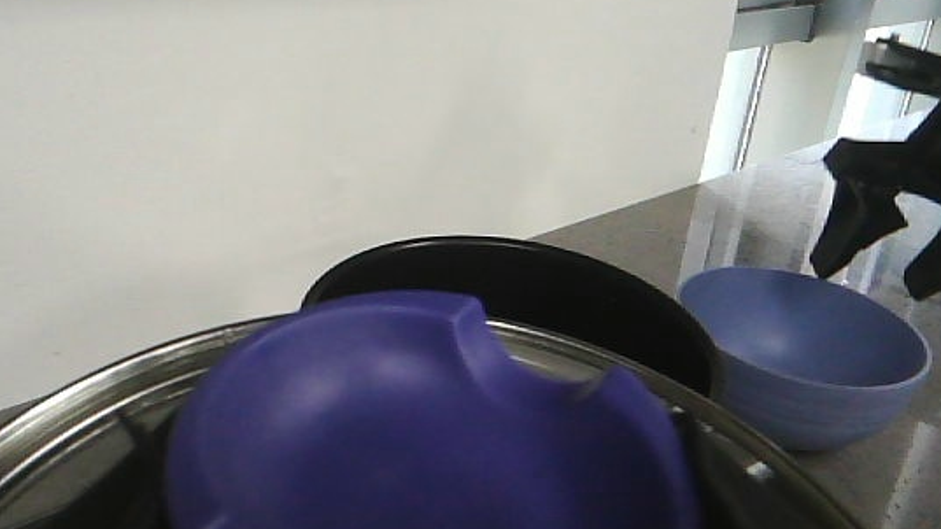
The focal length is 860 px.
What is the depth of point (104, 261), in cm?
50.1
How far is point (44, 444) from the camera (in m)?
0.16
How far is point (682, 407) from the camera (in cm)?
19.0
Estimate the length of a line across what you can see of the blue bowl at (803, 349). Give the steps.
True size ≈ 14.5 cm
Edge pixels: (692, 278), (893, 418)
Size in the image = √((893 - 692)² + (418 - 278)²) = 245 px
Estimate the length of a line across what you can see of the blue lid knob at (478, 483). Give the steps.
True size ≈ 5.7 cm
Edge pixels: (165, 483), (693, 483)
Size in the image = 693 - 165 = 528 px
